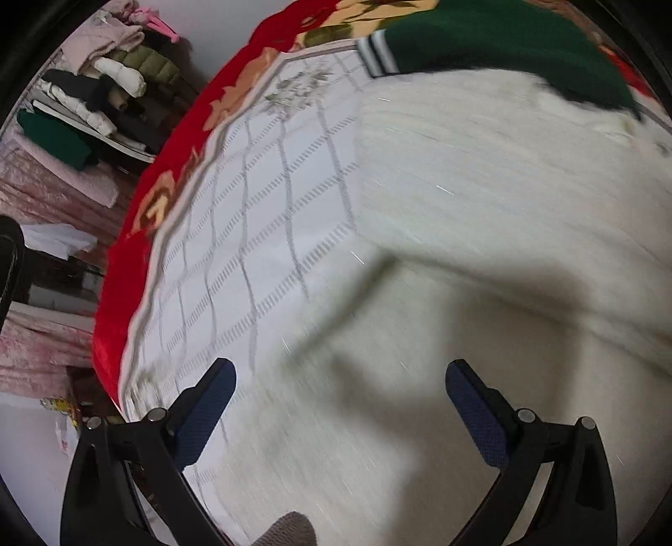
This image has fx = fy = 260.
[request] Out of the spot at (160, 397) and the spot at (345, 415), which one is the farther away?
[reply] spot at (160, 397)
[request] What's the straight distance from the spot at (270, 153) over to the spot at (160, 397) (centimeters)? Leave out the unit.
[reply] 32.9
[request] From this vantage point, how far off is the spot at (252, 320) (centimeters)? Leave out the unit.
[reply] 21.8
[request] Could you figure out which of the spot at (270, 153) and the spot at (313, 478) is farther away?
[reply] spot at (270, 153)
